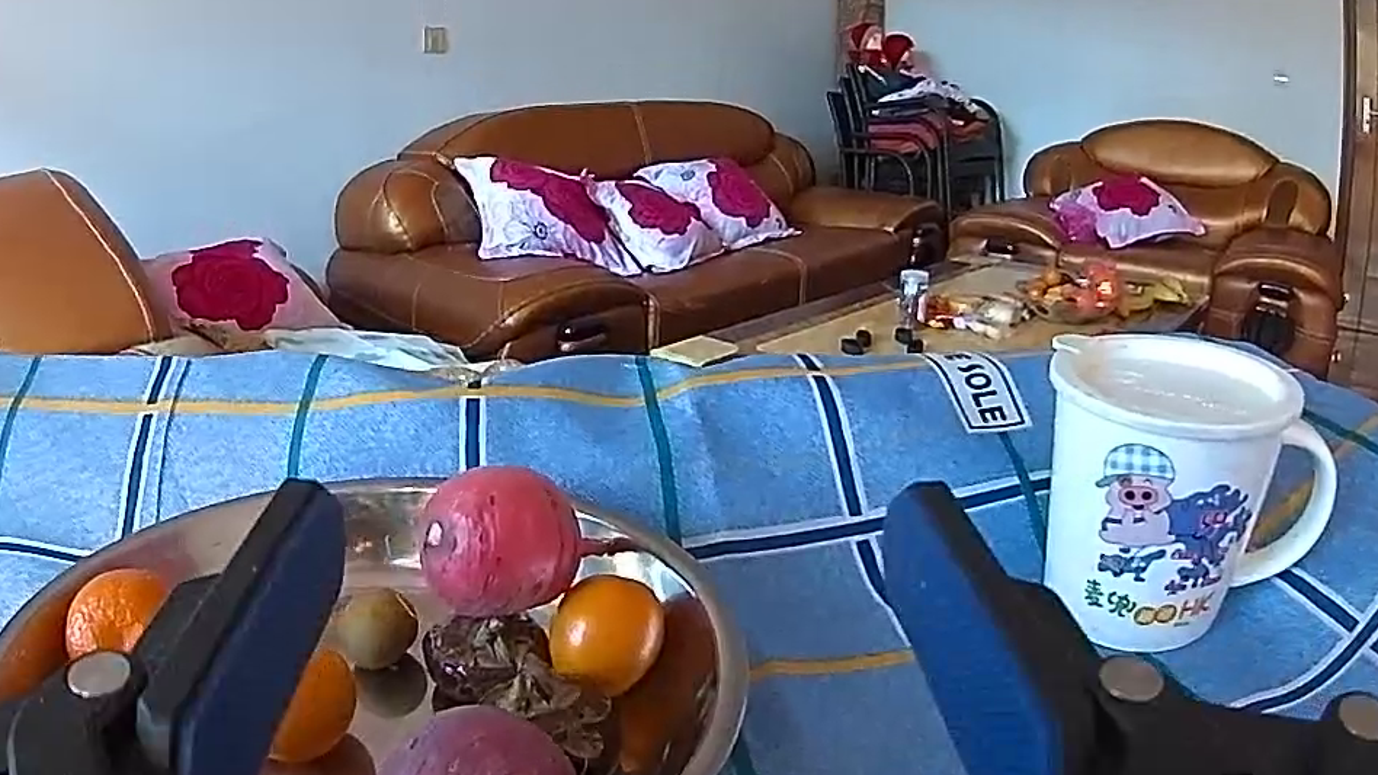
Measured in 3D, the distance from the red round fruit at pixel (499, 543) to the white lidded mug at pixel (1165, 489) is twenty-one centimetres.
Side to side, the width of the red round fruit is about five centimetres.
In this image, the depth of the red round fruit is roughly twenty-six centimetres.
